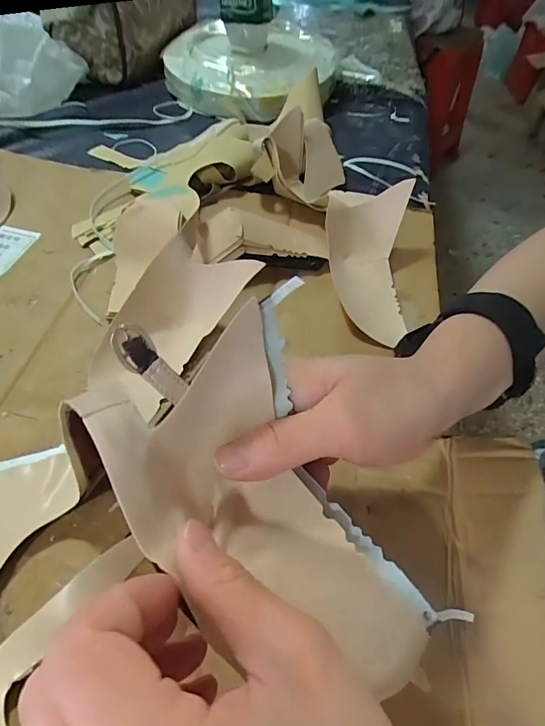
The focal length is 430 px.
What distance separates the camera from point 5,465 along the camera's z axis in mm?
262

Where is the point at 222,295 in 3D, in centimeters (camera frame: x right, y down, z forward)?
(-3.8, -5.1, 32.6)

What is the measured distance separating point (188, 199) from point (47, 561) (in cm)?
27.9

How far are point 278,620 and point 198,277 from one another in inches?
9.74

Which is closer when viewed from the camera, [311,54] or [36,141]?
[36,141]

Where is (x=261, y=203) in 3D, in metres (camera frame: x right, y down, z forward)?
(-0.012, -0.166, 0.446)

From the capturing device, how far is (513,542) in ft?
0.742

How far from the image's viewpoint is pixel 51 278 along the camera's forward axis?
0.359 m

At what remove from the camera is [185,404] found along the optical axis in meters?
0.164

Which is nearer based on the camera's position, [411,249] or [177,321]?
[177,321]

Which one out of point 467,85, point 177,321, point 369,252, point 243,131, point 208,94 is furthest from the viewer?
point 467,85

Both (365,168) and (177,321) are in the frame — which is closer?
(177,321)

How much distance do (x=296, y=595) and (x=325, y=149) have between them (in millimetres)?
454

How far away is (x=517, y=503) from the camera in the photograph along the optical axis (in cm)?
23.7

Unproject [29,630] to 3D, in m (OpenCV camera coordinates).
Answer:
(-0.117, 0.128, 0.205)

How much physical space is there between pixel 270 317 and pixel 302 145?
366mm

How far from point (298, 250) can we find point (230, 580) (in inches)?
11.39

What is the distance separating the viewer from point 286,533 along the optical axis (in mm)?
177

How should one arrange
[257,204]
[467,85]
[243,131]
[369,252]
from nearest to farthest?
[369,252] → [257,204] → [243,131] → [467,85]

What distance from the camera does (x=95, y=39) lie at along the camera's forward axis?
560mm

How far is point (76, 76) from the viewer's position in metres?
0.564

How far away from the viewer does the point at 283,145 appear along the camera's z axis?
1.449ft

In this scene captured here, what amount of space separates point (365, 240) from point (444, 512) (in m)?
0.237
